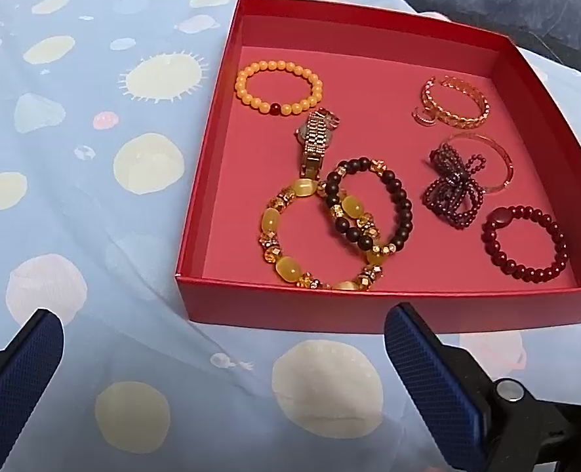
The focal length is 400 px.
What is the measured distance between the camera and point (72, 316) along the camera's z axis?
0.570ft

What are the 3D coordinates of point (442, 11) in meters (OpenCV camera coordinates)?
(0.357, -0.475, 0.749)

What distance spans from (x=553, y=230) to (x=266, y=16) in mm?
265

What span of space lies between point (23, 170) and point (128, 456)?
18.9 cm

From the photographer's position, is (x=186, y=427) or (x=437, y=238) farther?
(x=437, y=238)

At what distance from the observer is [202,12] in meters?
0.344

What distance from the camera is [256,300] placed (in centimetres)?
15.5

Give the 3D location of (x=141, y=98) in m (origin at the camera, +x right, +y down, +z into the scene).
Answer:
(-0.106, -0.100, 0.266)

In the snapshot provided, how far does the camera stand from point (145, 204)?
21.6 centimetres

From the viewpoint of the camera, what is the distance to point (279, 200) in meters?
0.220

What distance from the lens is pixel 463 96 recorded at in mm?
302

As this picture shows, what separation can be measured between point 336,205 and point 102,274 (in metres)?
0.127

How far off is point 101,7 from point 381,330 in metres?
0.409

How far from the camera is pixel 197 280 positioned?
144mm

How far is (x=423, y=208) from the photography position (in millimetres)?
235

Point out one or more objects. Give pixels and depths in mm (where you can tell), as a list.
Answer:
- dark red bead bracelet (525, 244)
- yellow stone bracelet (315, 241)
- shallow red cardboard box (404, 292)
- gold watch (317, 139): 239 mm
- gold chain-link cuff (456, 103)
- dark brown wooden bead bracelet (371, 205)

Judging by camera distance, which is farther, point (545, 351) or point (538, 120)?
point (538, 120)
